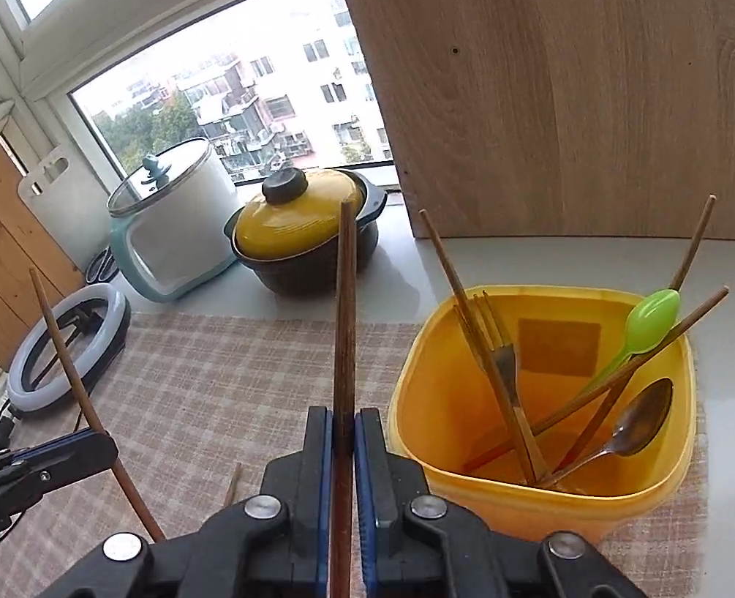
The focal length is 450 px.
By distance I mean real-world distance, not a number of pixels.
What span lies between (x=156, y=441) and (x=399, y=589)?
43.3cm

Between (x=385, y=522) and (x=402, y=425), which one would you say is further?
(x=402, y=425)

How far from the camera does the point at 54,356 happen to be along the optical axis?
1.854 ft

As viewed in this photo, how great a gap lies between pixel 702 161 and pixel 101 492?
706 mm

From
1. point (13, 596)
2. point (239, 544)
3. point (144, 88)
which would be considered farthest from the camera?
point (144, 88)

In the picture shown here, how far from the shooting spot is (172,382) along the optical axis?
47.4 cm

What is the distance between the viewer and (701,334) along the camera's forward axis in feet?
1.047

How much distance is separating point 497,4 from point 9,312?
823 mm

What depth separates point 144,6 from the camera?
43.5cm

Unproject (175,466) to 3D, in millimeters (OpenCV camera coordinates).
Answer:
(-186, 165, 391)

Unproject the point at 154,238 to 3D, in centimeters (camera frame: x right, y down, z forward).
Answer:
(-26.7, -7.7, 51.7)

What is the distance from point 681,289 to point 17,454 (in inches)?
20.54

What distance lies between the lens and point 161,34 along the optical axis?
50.5 centimetres

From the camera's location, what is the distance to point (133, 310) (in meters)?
0.608

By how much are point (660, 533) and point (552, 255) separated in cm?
29.4

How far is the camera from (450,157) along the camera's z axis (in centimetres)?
44.2

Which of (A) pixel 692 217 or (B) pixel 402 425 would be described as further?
(A) pixel 692 217

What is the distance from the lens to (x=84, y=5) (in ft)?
1.454

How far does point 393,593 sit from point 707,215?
7.82 inches

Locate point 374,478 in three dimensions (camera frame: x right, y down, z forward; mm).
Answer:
(2, 38, 90)

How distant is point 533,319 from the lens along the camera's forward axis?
0.810 feet

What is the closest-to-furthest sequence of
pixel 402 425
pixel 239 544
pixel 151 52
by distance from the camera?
pixel 239 544 < pixel 402 425 < pixel 151 52
